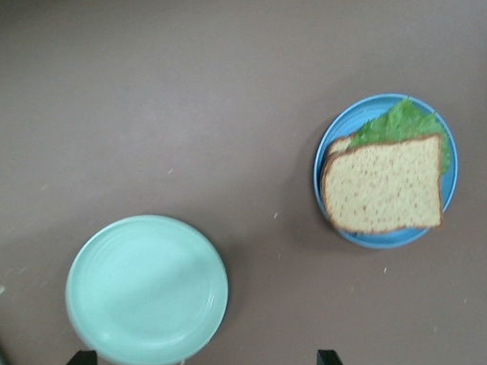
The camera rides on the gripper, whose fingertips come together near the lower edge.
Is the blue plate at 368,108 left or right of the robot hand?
It's right for the blue plate at 368,108.

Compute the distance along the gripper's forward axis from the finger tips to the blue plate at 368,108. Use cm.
The blue plate at 368,108 is 33.5 cm ahead.

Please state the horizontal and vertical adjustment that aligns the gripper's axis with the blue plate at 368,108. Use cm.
Move 18.7 cm to the right and 17.6 cm up.

